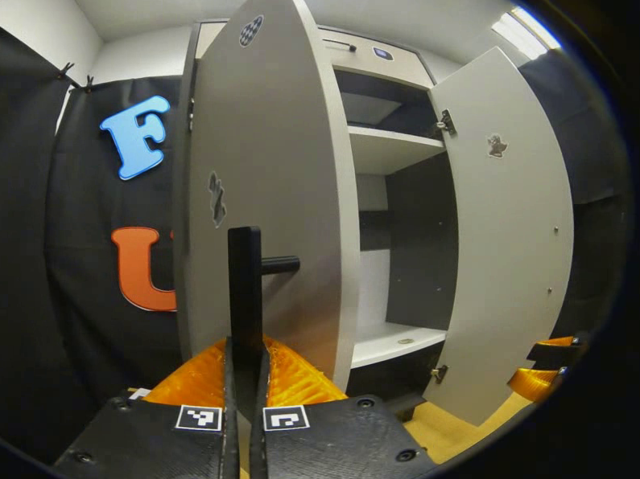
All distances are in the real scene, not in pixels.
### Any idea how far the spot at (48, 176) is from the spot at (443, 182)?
106.7cm

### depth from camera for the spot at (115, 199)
58.0cm

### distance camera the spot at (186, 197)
26.0cm

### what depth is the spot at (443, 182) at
46.5cm

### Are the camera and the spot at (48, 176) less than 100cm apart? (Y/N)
Y

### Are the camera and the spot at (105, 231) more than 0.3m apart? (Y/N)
Y

